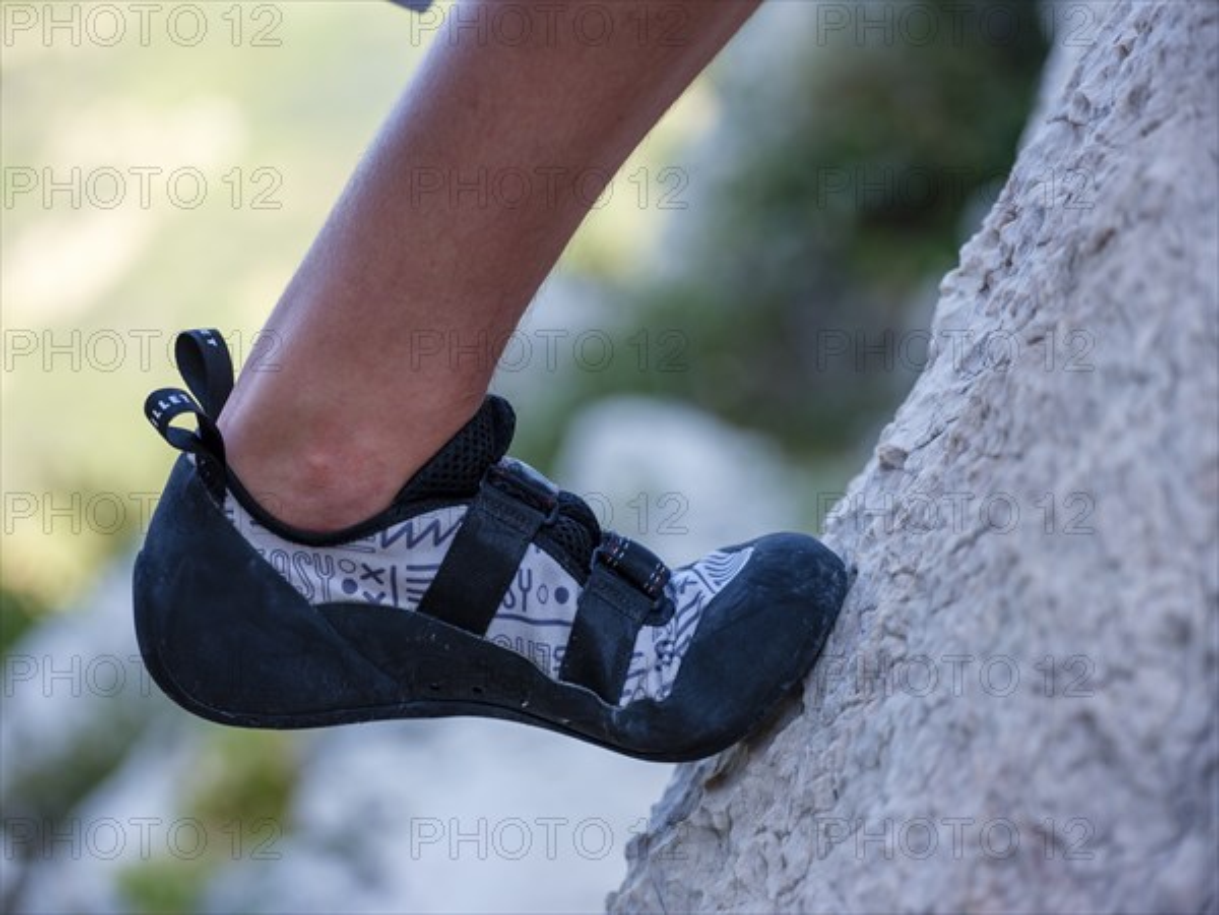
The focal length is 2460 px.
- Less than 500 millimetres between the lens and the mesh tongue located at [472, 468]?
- Nope.
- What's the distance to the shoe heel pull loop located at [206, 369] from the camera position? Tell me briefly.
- About 859 millimetres from the camera.
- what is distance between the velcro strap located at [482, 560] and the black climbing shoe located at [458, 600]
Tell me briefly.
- Estimated: 16 millimetres.
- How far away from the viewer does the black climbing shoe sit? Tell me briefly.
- The black climbing shoe sits about 849 millimetres away.
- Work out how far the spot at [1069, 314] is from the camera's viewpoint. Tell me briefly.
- 788 millimetres or so.
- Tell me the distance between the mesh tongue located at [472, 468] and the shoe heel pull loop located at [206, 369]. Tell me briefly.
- About 101 millimetres apart.
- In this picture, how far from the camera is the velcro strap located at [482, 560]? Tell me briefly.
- The velcro strap located at [482, 560] sits about 849 millimetres away.
